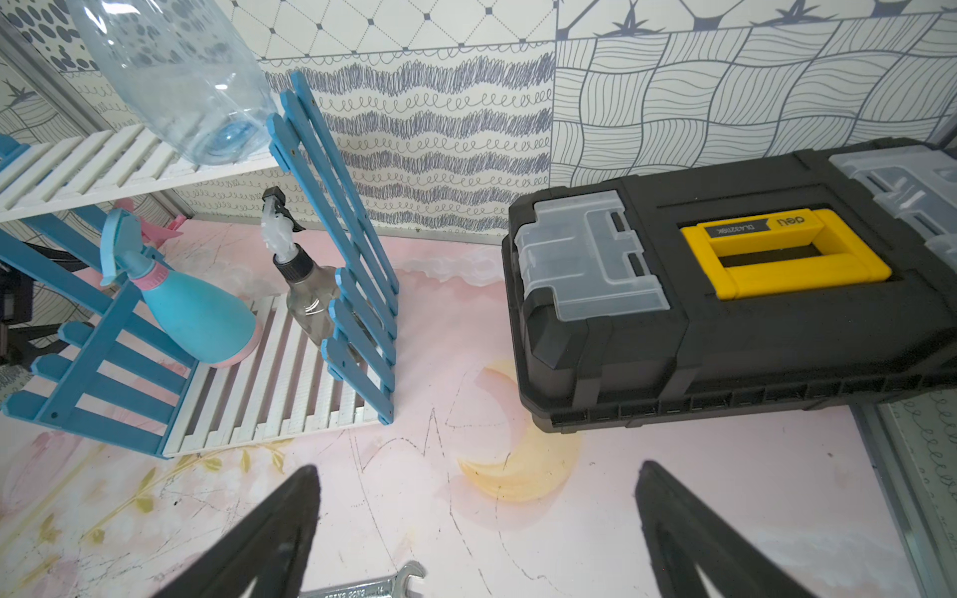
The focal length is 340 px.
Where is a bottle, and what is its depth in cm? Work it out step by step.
Pixel: (171, 53)
Edges: (126, 103), (231, 24)
Size in pixels = √((231 − 126)² + (103 − 24)²) = 131 px
True size ≈ 8.2 cm
Distance from the camera = focal length × true size ÷ size in pixels = 340 × 8.2 ÷ 131 = 21.3 cm
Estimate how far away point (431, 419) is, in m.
0.405
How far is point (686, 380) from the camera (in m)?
0.253
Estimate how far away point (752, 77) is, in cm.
34.0
